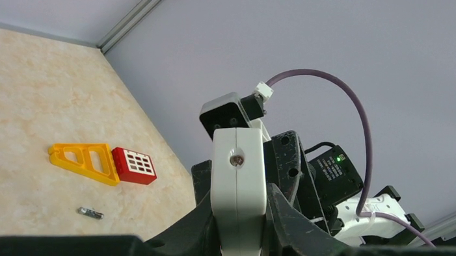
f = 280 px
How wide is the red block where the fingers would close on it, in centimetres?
9 cm
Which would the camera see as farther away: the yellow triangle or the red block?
the red block
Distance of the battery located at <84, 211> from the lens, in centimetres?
47 cm
